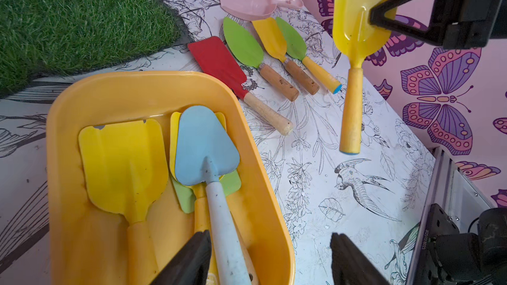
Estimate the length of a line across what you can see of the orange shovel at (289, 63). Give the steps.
Real span ~ 17.3 cm
Endpoints: (260, 20), (309, 93)
Span in pixels = sqrt((309 - 260)**2 + (93 - 20)**2) = 88 px
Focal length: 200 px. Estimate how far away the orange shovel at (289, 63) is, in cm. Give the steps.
Distance from the camera = focal length * real span / span in pixels = 200 * 17.3 / 88 = 39.3 cm
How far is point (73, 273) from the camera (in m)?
0.134
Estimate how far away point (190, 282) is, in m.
0.079
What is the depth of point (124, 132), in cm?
20.8
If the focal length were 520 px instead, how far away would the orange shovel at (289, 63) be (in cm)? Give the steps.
Distance from the camera = focal length * real span / span in pixels = 520 * 17.3 / 88 = 102.2 cm
